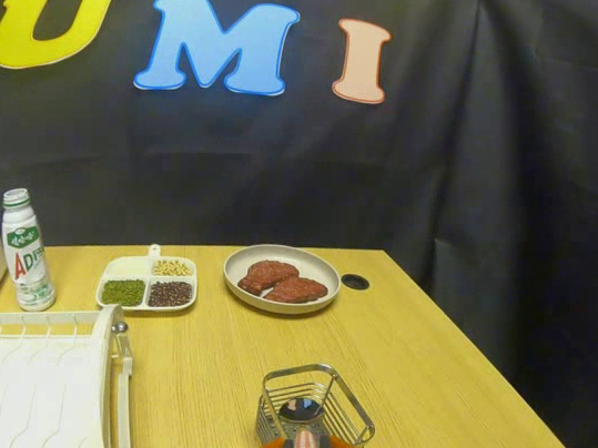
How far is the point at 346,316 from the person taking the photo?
55.7 cm

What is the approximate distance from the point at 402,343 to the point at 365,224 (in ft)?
1.960

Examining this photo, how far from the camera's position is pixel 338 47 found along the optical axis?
878 millimetres

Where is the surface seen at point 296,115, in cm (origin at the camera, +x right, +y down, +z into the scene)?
(-0.8, -32.3, 90.3)

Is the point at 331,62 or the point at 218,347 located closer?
the point at 218,347

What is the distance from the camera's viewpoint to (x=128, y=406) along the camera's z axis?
0.940 ft

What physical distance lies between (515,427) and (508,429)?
1.3 centimetres

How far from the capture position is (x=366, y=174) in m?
1.017

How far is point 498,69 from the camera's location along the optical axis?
90.2 centimetres

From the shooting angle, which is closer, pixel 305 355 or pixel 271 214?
pixel 305 355

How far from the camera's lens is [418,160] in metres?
1.058

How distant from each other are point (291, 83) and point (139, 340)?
76.1 centimetres

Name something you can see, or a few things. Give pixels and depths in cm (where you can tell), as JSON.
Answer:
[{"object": "white bottle", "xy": [27, 250], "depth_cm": 38.2}, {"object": "small wire basket", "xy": [321, 408]}]

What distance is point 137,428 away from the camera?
283 millimetres

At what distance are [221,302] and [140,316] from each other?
130 mm

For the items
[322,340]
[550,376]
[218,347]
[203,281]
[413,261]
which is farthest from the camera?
[413,261]

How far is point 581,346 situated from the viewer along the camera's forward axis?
63.2 centimetres

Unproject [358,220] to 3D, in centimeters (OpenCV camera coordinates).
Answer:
(17.3, -1.6, 105.2)
